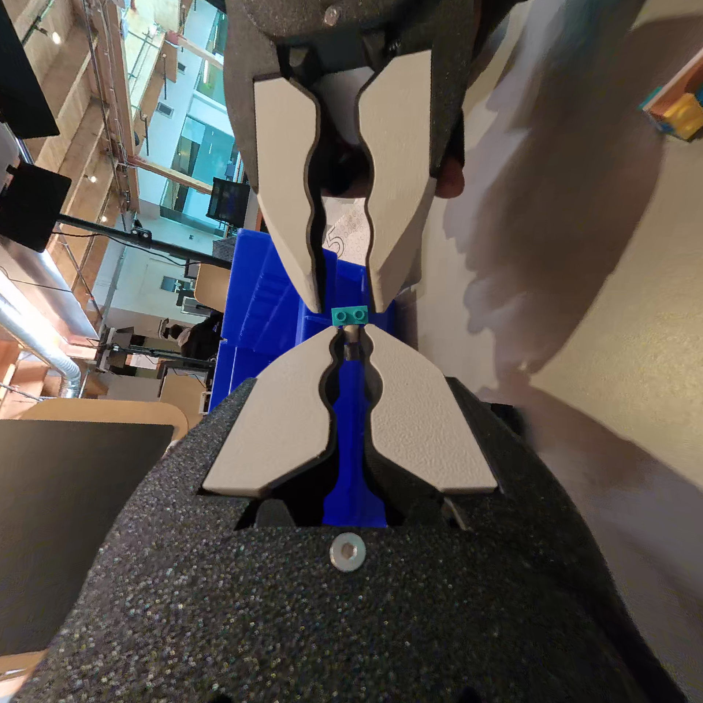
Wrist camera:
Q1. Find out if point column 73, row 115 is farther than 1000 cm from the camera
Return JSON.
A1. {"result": false}

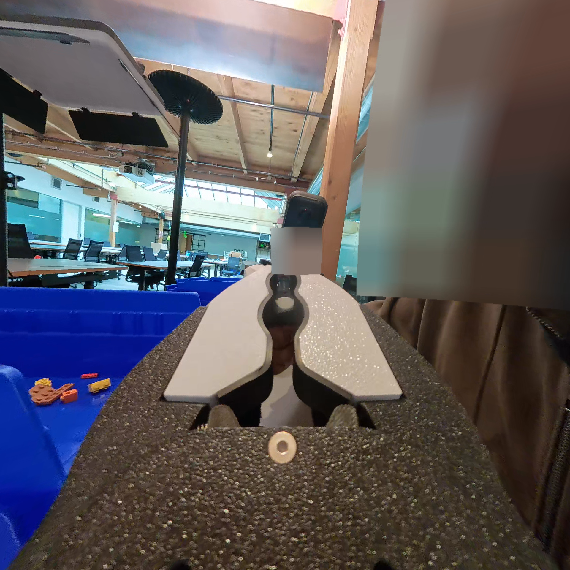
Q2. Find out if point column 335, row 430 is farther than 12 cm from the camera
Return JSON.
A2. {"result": false}

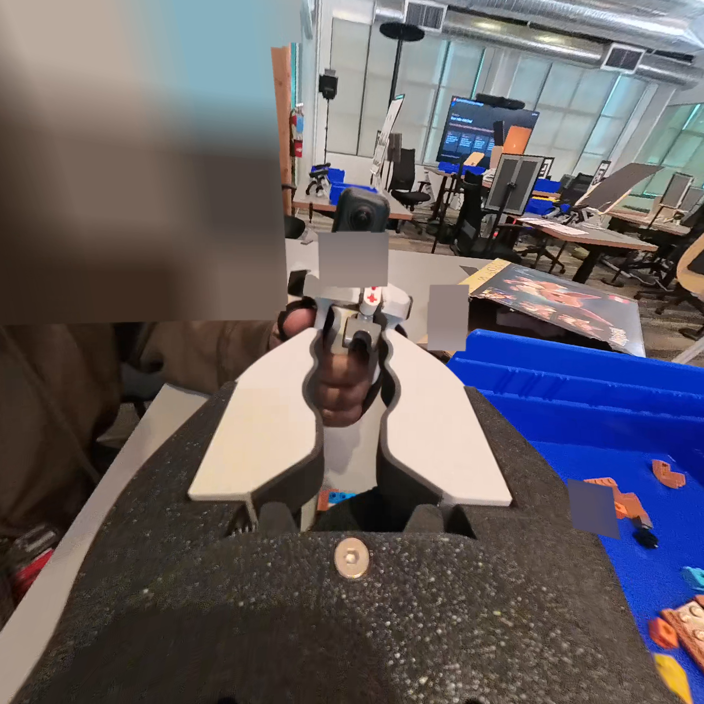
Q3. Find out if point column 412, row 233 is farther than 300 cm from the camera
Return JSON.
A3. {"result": true}

